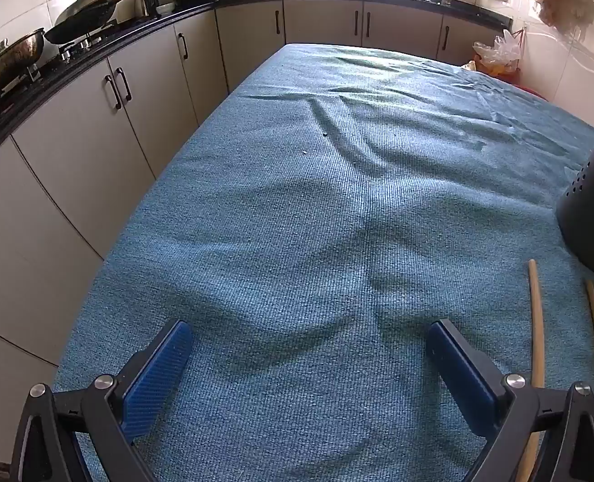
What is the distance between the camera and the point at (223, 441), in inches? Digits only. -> 3.3
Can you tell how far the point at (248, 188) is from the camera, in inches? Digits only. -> 6.4
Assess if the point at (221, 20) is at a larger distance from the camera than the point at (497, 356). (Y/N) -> Y
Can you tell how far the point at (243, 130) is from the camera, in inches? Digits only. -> 8.1
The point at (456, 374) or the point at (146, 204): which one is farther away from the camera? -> point at (146, 204)
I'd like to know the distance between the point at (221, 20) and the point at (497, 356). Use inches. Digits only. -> 61.8
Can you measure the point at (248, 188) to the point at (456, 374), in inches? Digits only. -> 5.7
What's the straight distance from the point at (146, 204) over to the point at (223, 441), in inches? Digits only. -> 5.6
